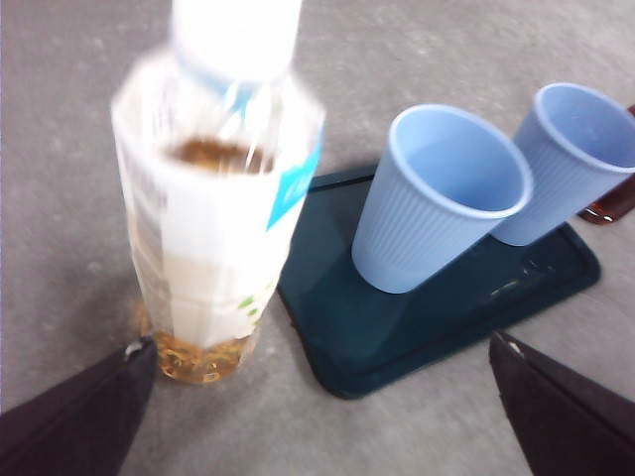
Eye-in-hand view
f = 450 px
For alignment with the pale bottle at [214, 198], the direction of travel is left.
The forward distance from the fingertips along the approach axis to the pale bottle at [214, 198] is 1.9 cm.
